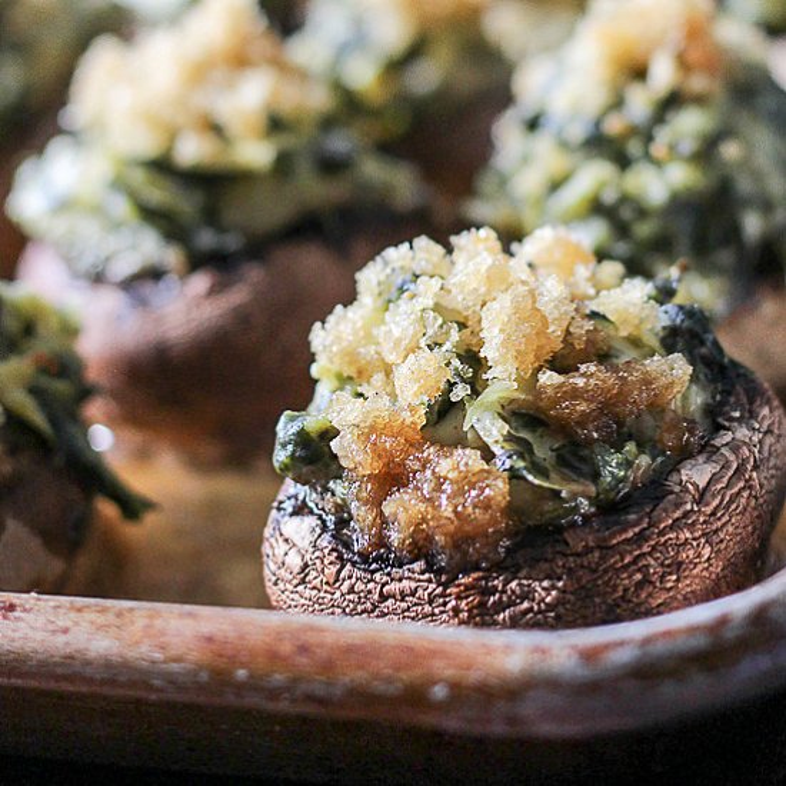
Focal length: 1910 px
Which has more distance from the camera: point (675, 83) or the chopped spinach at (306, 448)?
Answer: point (675, 83)
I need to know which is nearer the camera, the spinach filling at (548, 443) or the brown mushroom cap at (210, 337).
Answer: spinach filling
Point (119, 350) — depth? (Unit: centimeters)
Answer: 22.9
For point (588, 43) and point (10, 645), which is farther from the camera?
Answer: point (588, 43)
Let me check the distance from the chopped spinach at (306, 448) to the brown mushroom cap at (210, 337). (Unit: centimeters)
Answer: 6.5
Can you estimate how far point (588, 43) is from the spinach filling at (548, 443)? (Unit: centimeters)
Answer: 7.8
